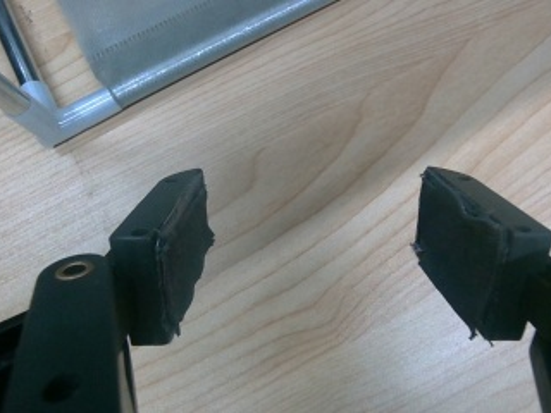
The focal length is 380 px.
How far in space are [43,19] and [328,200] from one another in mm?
159

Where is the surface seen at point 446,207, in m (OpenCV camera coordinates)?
(0.043, 0.000, 0.093)

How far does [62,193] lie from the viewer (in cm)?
16.1

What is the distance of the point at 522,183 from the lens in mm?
152

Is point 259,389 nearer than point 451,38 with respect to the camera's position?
Yes

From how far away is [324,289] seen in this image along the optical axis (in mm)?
147

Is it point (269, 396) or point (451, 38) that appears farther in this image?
point (451, 38)

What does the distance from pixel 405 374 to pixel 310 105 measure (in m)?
0.116

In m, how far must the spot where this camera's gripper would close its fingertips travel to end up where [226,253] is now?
0.058

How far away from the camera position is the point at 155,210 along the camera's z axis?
87mm

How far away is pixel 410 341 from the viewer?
0.462 feet

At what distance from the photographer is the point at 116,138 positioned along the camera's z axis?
0.543ft

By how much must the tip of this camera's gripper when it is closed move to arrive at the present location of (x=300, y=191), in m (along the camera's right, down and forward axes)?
(0.002, -0.002, 0.049)

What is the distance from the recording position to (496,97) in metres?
0.161

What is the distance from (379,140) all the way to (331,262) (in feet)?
0.186

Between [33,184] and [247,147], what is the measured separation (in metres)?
0.093

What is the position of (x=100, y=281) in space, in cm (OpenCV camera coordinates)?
(-3.2, 1.4, 7.1)

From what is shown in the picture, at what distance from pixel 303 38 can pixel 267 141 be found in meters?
0.054

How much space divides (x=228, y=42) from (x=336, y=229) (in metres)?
0.095

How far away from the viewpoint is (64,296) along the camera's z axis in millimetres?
67

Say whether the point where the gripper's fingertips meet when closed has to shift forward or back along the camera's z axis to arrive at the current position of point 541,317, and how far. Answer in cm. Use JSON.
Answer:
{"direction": "back", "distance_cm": 3.7}

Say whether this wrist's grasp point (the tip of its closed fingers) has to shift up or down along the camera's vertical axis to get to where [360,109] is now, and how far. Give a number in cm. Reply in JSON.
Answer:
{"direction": "up", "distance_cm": 3.8}

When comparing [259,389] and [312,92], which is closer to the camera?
[259,389]

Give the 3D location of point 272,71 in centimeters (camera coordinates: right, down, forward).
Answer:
(-0.1, -6.1, 16.9)

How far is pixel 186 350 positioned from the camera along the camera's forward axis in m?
0.145
